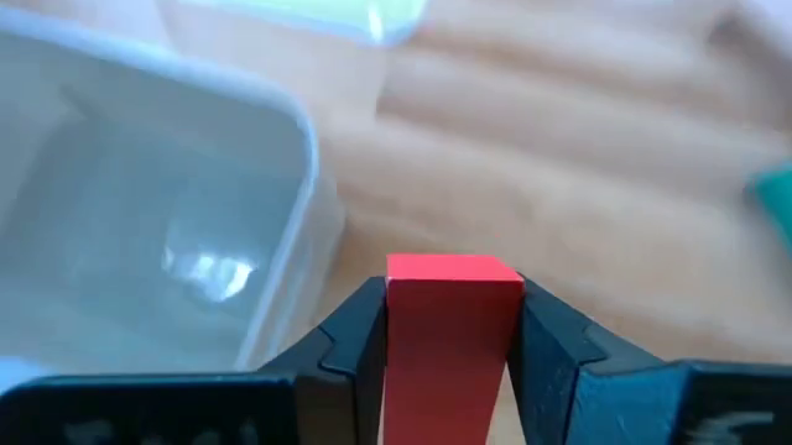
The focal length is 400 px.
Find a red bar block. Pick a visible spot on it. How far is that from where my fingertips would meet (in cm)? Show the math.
Where the fingertips would meet: pixel (443, 292), depth ≈ 10.9 cm
Red bar block: pixel (454, 292), depth ≈ 8.6 cm
Forward = object depth - fingertip depth = 8.6 - 10.9 = -2.3 cm
Right of the fingertips ≈ 0.0 cm
Down from the fingertips ≈ -0.4 cm
Total distance = √(forward² + right² + down²) = √((-2.3)² + 0.0² + (-0.4)²) = 2.3 cm
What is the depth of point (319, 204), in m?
0.216
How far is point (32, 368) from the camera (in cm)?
21.2
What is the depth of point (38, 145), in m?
0.221
